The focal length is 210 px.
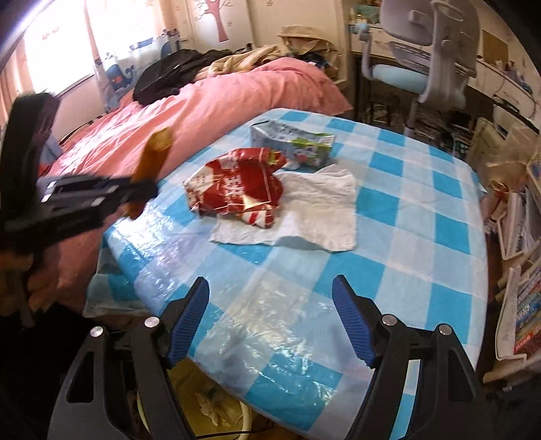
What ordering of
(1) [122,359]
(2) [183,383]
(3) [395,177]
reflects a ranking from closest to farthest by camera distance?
1. (1) [122,359]
2. (3) [395,177]
3. (2) [183,383]

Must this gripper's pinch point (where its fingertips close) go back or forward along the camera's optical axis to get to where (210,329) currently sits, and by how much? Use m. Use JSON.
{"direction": "forward", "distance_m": 0.031}

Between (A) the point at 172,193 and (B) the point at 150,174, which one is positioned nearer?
(B) the point at 150,174

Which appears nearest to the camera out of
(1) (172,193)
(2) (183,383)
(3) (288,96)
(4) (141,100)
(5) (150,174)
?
(5) (150,174)

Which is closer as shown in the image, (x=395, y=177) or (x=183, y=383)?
(x=395, y=177)

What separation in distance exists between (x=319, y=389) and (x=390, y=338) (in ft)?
0.319

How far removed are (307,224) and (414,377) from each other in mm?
191

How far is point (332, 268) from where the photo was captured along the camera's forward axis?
19.0 cm

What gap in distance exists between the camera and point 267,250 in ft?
0.699

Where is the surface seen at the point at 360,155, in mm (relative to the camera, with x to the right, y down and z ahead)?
(151, -121, 313)

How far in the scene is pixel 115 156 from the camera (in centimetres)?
31.9

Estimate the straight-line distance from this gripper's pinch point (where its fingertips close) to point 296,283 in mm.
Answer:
61

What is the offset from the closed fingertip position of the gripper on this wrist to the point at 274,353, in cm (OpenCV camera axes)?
(0.2, 6.3, 1.4)

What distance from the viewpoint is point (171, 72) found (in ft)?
2.471

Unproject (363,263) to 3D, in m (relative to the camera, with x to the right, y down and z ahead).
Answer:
(0.091, 0.036, 0.188)

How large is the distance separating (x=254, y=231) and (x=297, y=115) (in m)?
0.355

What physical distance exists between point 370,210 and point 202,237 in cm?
20.4

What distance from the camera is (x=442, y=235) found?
0.189 metres

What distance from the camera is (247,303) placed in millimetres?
176

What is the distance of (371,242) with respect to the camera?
202mm

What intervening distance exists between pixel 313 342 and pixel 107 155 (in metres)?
0.621

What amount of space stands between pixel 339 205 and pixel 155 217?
25.1 centimetres

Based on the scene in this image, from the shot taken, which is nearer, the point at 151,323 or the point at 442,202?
the point at 151,323

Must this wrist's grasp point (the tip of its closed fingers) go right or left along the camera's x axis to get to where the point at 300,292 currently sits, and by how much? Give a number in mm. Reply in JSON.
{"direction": "right", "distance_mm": 25}

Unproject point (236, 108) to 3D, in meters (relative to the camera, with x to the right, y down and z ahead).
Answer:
(-0.083, -0.289, 0.444)

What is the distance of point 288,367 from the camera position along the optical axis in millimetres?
134

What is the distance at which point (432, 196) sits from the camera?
23.2cm
